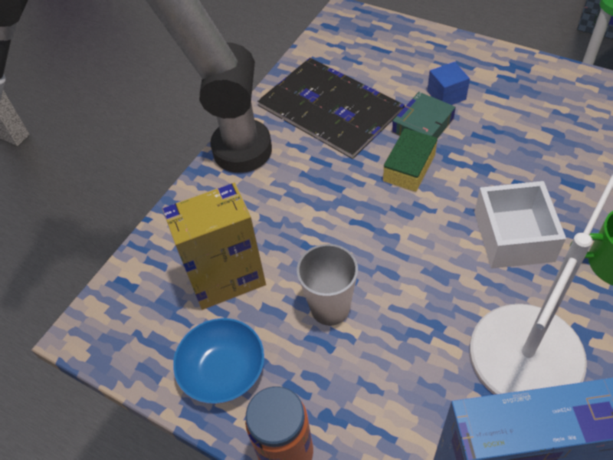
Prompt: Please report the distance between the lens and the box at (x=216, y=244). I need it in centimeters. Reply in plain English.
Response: The depth of the box at (x=216, y=244) is 82.2cm.

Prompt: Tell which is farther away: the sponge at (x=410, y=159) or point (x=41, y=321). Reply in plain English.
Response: Of the sponge at (x=410, y=159) and point (x=41, y=321), the one farther from the camera is point (x=41, y=321).

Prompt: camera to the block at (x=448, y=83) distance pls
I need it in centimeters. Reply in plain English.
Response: Seen from the camera, the block at (x=448, y=83) lies at a depth of 109.4cm.

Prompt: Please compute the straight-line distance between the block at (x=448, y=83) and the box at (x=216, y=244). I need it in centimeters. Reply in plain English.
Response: The block at (x=448, y=83) and the box at (x=216, y=244) sit about 52.4cm from each other.

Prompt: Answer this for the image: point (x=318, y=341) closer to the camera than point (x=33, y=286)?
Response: yep

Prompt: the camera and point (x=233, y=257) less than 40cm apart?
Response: nope

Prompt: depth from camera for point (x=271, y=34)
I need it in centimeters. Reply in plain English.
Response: The range from the camera to point (x=271, y=34) is 231.1cm.

